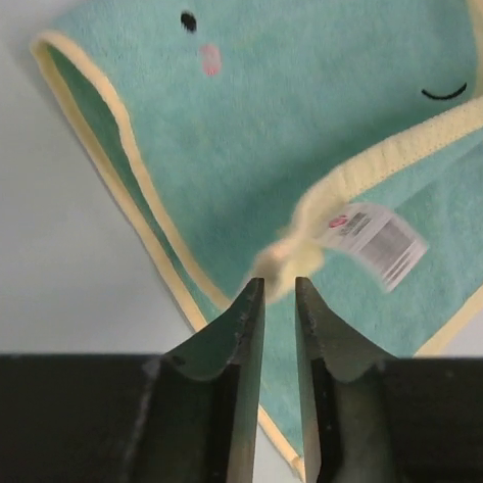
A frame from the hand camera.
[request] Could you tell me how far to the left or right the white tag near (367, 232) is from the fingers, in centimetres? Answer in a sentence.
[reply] Centering the tool tip on the white tag near (367, 232) calls for a sideways translation of 4.1 centimetres right.
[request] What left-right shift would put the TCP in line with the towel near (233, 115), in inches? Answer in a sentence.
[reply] Seen from the wrist camera, the towel near (233, 115) is offset from the fingertips by 0.8 inches left.
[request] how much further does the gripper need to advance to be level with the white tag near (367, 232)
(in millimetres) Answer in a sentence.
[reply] Along where the gripper points, the separation between its tips and the white tag near (367, 232) is 33 millimetres.
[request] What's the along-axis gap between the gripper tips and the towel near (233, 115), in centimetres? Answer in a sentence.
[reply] The gripper's remaining advance to be level with the towel near (233, 115) is 9.3 centimetres.
